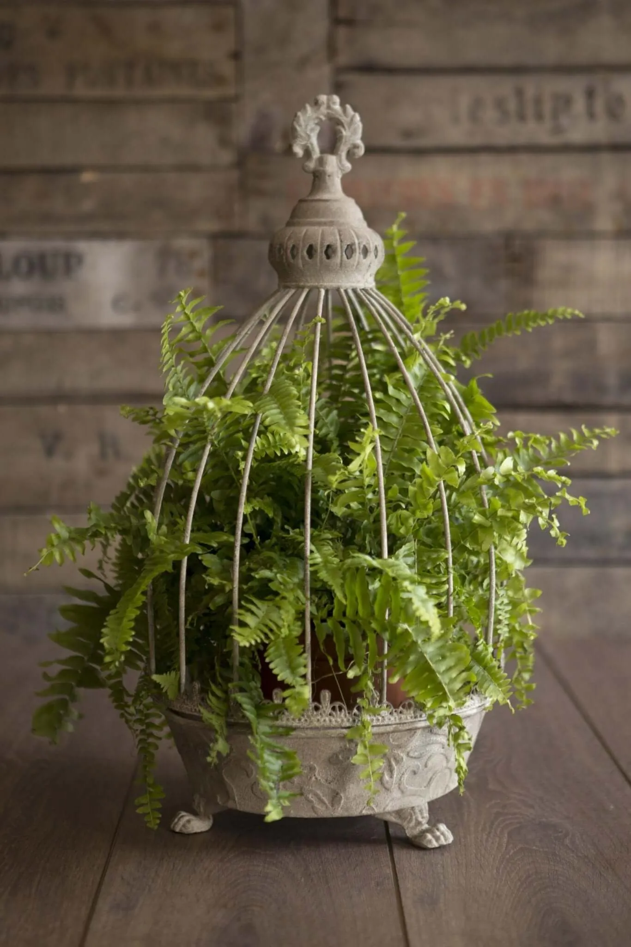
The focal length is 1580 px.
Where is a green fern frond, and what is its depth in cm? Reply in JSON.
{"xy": [507, 328], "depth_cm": 125.2}
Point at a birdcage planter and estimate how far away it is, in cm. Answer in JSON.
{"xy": [317, 601], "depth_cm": 113.4}
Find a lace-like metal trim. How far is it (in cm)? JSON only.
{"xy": [324, 711], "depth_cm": 113.0}
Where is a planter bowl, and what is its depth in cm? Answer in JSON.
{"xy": [324, 765], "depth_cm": 114.0}
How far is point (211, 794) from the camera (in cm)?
118.7
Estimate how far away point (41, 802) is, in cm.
127.4
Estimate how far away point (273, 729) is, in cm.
112.3
